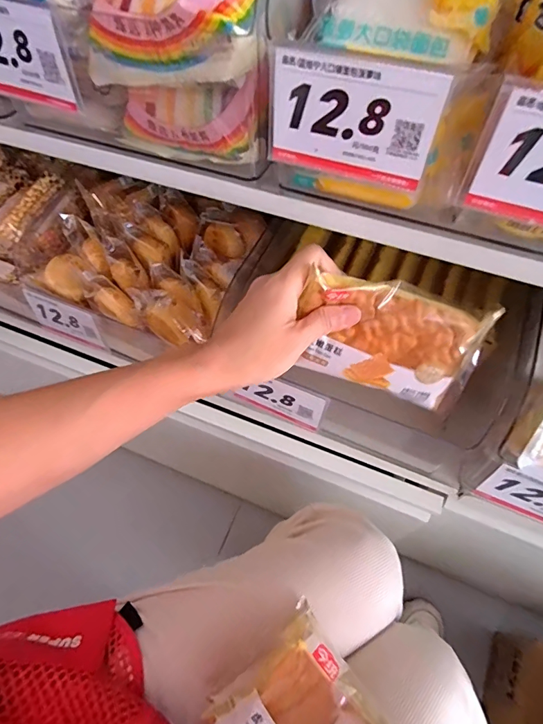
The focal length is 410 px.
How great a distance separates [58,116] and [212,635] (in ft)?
1.492

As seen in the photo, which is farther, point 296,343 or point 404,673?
point 404,673

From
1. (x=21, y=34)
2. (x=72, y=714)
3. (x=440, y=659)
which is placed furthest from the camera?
(x=440, y=659)

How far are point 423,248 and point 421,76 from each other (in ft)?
0.382

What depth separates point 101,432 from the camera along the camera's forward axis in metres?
0.298

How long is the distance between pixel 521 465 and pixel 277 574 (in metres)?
0.227

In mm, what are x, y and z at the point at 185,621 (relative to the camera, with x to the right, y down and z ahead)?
(-75, 229, 362)

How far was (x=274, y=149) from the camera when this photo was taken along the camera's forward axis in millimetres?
266

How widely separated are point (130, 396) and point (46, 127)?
0.845 feet

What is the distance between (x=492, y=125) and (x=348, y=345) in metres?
0.176

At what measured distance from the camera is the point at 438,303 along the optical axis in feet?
1.033

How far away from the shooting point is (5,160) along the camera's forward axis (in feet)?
1.702

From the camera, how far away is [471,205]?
24.0 centimetres

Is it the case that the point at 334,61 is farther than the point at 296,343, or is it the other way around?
the point at 296,343

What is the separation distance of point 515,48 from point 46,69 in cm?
30.8

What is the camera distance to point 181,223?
18.84 inches

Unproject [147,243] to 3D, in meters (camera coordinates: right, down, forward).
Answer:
(-0.139, -0.133, 0.462)

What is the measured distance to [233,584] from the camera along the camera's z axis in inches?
14.54

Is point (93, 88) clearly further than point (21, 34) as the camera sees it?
Yes

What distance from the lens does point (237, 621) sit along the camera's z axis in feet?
1.139

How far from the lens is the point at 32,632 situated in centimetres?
37.5

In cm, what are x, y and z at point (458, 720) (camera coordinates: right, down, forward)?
(15.2, 29.1, 33.5)

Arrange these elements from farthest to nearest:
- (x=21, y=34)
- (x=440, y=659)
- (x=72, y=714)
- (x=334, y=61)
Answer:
(x=440, y=659)
(x=72, y=714)
(x=21, y=34)
(x=334, y=61)
